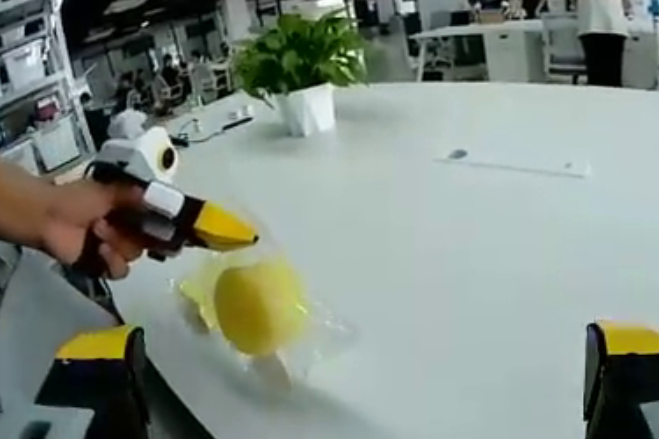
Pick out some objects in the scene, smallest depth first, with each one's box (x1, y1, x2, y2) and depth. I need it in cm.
1. yellow fruit in plastic bag: [214, 260, 309, 356], 24.9 cm
2. green potted plant: [234, 14, 366, 137], 83.9 cm
3. white storage bin: [33, 119, 81, 170], 169.1 cm
4. gray mesh chair: [543, 18, 587, 84], 272.0 cm

